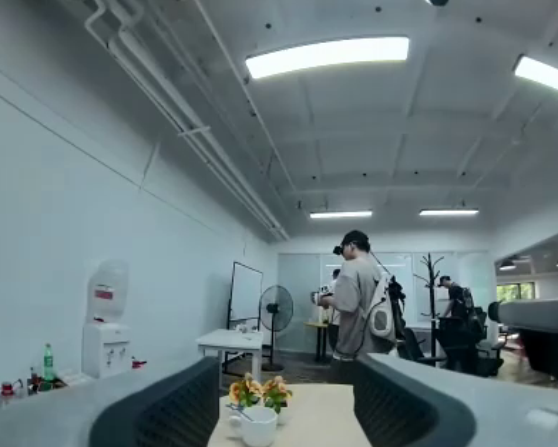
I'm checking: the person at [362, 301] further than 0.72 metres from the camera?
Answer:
yes
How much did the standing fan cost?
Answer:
Can't tell from the photo
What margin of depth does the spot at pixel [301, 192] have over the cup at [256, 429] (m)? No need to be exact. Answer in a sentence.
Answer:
The depth offset of the spot at pixel [301, 192] relative to the cup at [256, 429] is 4.2 metres.
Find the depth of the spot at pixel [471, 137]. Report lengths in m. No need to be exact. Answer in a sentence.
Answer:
The spot at pixel [471, 137] has a depth from the camera of 2.8 metres.
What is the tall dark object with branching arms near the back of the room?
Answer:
A coat rack
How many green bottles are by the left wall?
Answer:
There is one green bottle.
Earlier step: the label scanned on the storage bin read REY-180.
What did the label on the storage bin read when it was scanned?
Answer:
The storage bin's label read REY-180.
